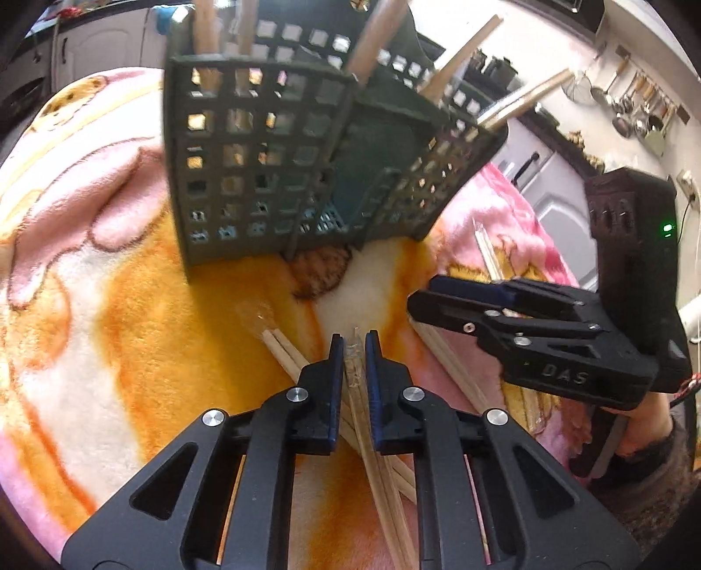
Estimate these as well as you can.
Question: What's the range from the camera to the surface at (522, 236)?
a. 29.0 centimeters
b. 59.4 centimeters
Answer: a.

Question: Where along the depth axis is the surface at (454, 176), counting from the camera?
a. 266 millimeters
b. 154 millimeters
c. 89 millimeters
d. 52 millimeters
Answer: b.

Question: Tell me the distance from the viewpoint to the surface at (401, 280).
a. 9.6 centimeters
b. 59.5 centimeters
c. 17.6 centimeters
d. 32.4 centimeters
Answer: c.

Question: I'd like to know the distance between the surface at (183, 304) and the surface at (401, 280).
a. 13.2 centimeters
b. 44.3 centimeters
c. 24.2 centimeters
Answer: a.

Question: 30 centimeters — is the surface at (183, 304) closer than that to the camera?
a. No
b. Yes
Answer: b.

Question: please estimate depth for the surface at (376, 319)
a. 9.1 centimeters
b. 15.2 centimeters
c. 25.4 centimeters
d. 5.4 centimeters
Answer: b.

